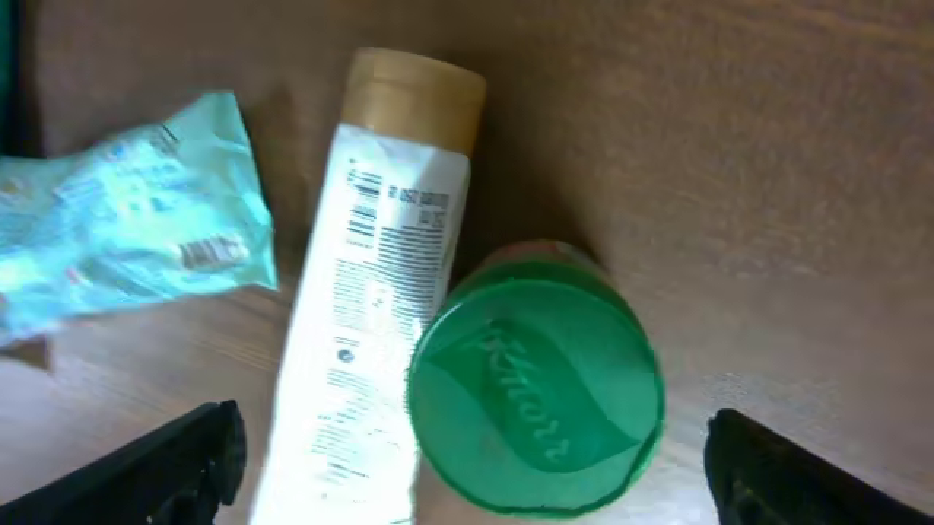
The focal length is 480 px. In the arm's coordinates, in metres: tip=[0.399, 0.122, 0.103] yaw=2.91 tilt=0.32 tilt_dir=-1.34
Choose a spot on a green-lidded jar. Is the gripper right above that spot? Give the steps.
Green-lidded jar: at (536, 387)
Spot straight below the gripper: (477, 382)
Gap right in the picture ≈ 0.014 m
Gap up in the picture ≈ 0.000 m
Picture right, in the arm's axes = (cos(yaw), sin(yaw)) = (cos(2.91), sin(2.91)) = (-0.973, 0.230)
Picture up, in the arm's axes = (-sin(yaw), cos(yaw)) = (-0.230, -0.973)
Move = gap right × picture right + gap up × picture up = 0.014 × (-0.973, 0.230) + 0.000 × (-0.230, -0.973) = (-0.014, 0.003) m
Target = tip + move = (0.399, 0.122) + (-0.014, 0.003) = (0.385, 0.125) m
Length of the move = √((-0.014)² + 0.003²) = 0.014 m
Lined up (within 0.02 m)? 0.014 < 0.02, so yes
